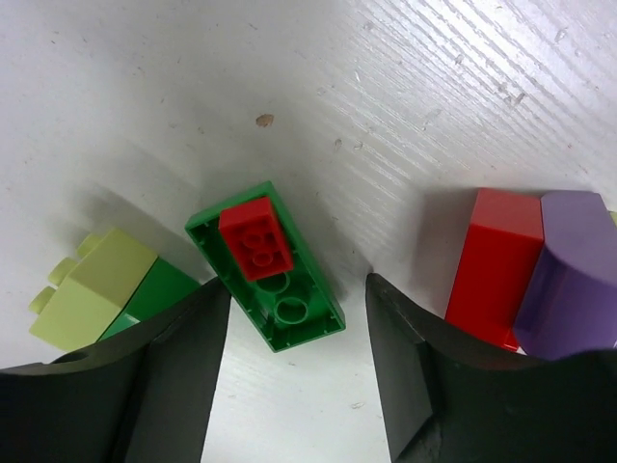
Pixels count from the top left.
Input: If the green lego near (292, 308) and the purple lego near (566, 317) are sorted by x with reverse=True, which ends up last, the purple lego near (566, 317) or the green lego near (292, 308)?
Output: The green lego.
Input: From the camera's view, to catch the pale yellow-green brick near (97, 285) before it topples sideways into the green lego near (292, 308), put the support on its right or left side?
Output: Right.
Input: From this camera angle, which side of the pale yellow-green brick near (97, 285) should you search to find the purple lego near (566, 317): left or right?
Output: Right.
